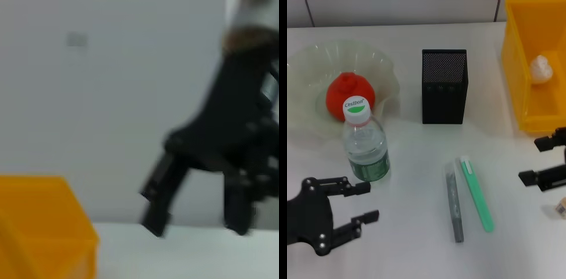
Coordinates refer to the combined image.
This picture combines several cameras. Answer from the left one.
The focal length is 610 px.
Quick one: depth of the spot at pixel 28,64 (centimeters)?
85.8 cm

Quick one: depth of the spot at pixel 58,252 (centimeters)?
55.0 cm

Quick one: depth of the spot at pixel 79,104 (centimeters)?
85.6 cm

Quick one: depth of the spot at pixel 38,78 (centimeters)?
85.8 cm

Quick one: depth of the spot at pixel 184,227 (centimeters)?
81.1 cm

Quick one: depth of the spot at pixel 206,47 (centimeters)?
82.4 cm

